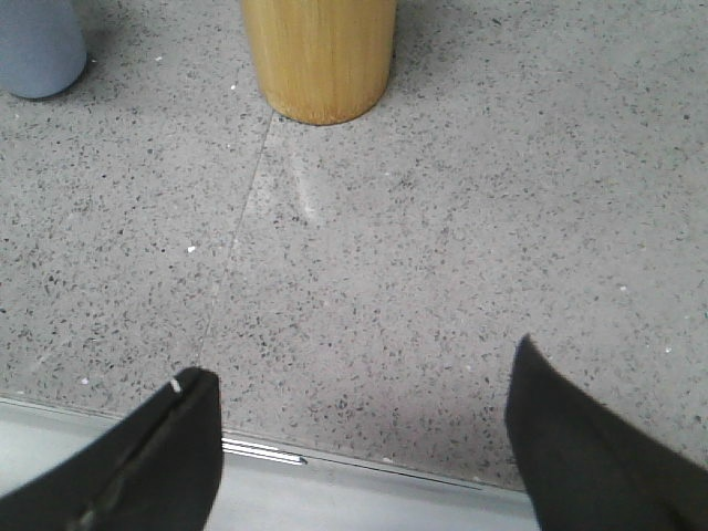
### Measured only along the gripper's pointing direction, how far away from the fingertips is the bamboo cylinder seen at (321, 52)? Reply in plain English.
Roughly 18.7 centimetres.

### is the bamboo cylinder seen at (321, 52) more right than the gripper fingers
no

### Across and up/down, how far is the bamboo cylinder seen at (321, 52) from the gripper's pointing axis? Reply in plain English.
Shift 1.9 centimetres left and 6.9 centimetres up.

